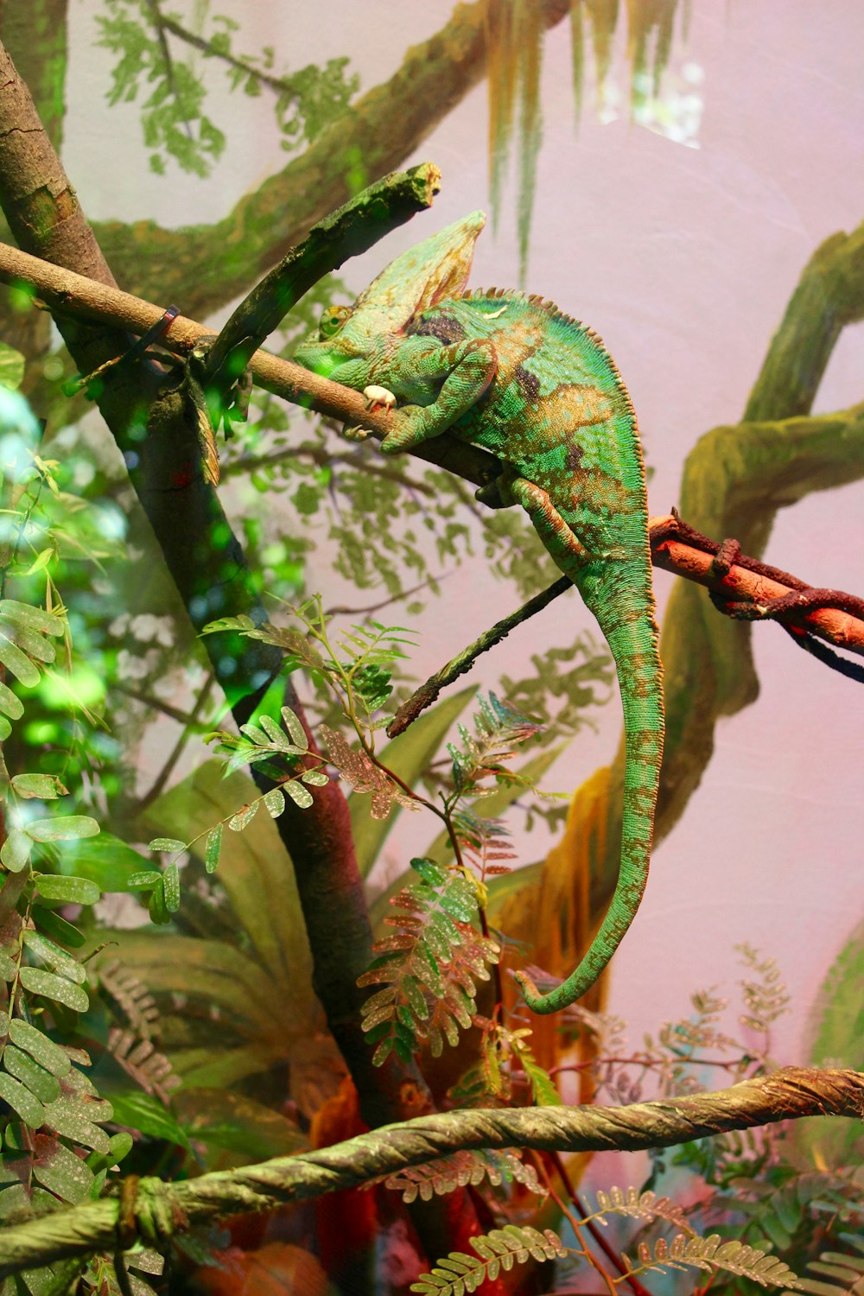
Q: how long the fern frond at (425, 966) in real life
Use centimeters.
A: 10.8 cm
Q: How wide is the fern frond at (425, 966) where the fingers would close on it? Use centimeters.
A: 6.4 cm
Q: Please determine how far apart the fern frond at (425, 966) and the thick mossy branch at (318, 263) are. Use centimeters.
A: 37.3 cm
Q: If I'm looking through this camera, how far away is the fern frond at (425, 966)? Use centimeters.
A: 64.8 cm
